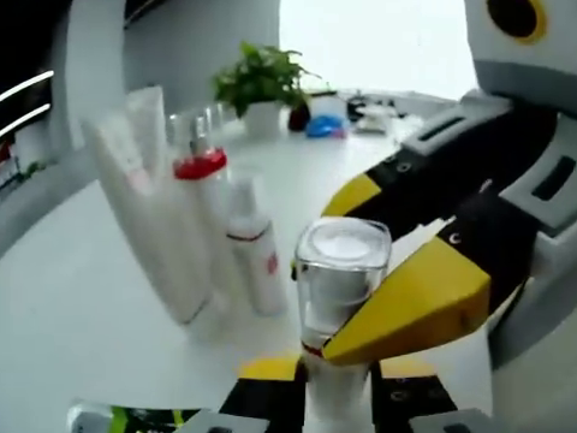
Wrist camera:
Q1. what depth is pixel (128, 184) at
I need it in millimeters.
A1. about 117 mm

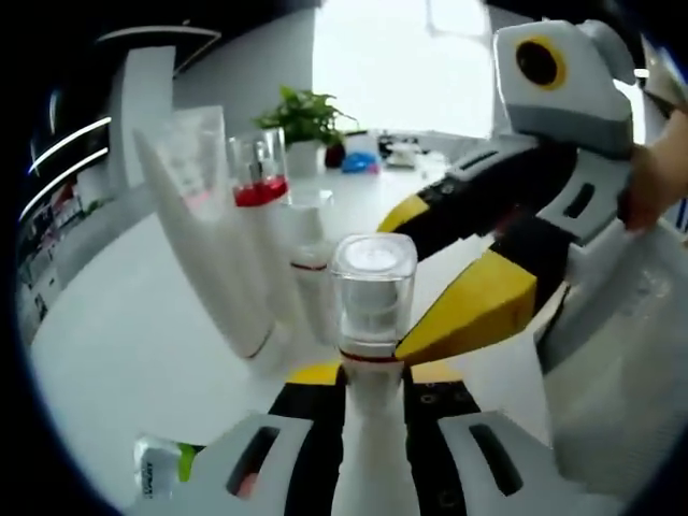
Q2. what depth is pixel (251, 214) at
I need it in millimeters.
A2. about 130 mm

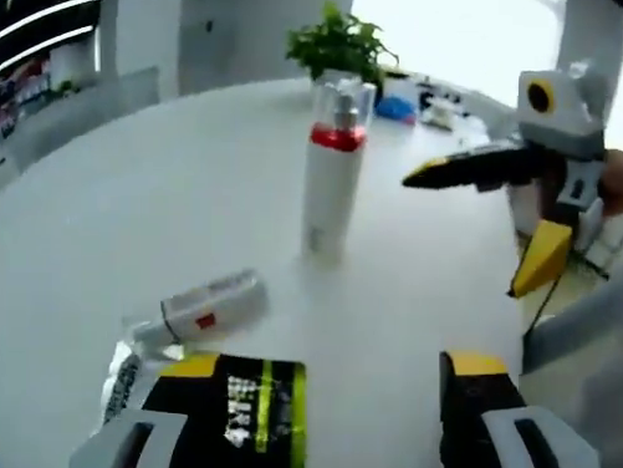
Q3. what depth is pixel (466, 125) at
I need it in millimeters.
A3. about 1000 mm

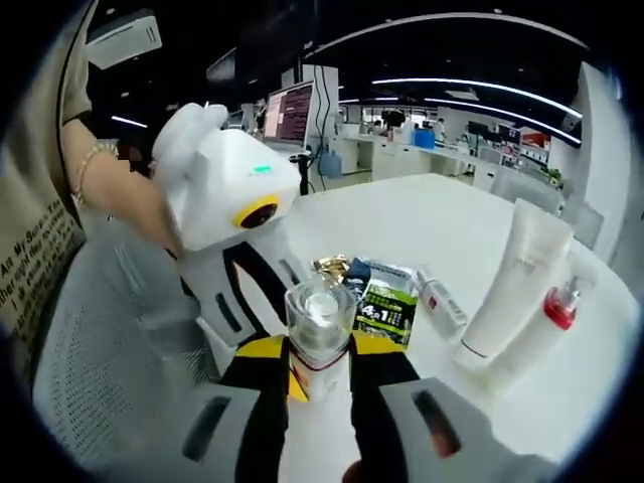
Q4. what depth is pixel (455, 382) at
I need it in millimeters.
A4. about 156 mm

